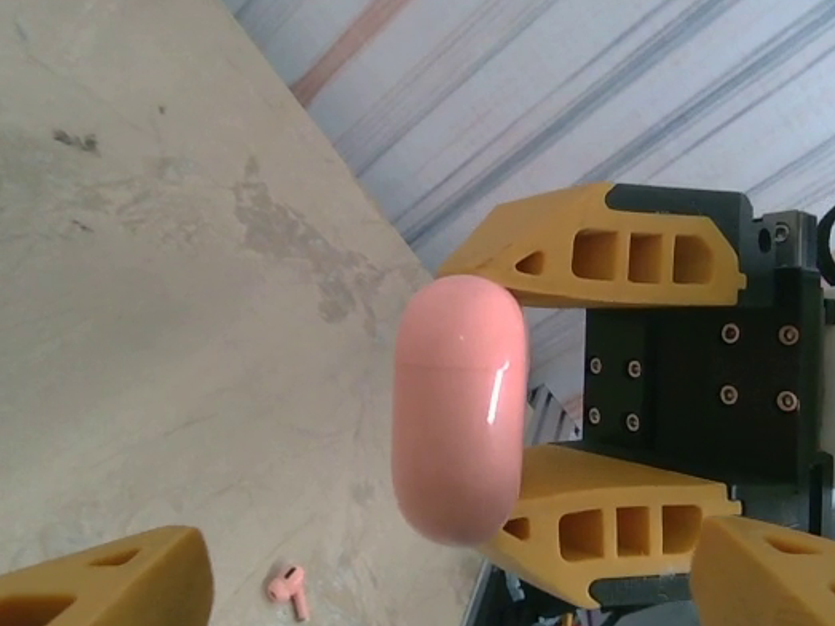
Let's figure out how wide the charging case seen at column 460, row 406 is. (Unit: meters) My estimate is 0.02 m.
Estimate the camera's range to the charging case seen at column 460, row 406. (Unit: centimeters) Estimated at 9 cm.
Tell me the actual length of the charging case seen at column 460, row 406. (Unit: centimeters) Maybe 4 cm.
